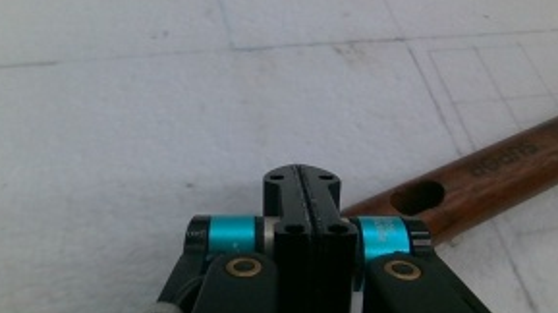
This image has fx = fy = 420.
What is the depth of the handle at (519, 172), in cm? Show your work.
Physical span: about 1.6 cm
Edges: (505, 140), (529, 195)
Span in the image = sqrt((529 - 505)^2 + (195 - 140)^2) = 60 px
Distance = focal length * physical span / span in the image = 420 * 1.6 / 60 = 11.2 cm
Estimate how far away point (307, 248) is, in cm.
7.6
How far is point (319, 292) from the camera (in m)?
0.08
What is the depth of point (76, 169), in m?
0.11
